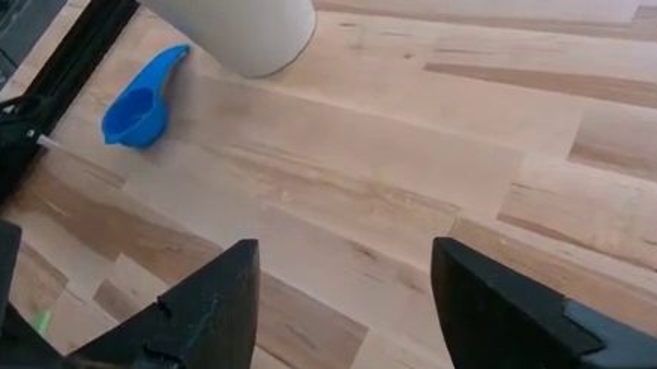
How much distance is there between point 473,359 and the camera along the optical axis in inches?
3.44

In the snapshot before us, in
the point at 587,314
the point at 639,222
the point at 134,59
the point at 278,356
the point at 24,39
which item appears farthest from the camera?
the point at 24,39

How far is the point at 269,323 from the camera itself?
319 millimetres

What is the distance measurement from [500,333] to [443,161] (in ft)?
0.813

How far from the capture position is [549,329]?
0.218 feet

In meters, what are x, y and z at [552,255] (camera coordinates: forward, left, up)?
(0.266, -0.119, -0.038)

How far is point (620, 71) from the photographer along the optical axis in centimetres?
29.5

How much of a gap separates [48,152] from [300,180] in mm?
338

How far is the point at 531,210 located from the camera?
0.281 metres

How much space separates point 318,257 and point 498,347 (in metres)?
0.250

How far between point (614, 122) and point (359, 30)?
0.670ft

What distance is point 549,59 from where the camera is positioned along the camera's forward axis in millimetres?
318

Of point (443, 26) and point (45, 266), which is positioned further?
point (45, 266)

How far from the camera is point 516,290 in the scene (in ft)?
0.260

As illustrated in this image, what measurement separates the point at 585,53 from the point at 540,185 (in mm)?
94

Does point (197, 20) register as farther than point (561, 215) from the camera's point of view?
Yes

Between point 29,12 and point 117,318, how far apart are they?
3.708 meters

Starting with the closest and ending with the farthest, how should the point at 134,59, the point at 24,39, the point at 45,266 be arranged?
the point at 45,266, the point at 134,59, the point at 24,39

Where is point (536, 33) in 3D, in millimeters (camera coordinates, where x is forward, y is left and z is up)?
(331, -139, 101)

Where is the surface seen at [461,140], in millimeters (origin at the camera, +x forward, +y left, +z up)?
(319, -85, 29)

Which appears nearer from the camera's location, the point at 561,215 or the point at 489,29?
the point at 561,215

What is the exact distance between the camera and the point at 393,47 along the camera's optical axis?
14.95 inches

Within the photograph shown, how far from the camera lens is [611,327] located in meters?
0.067
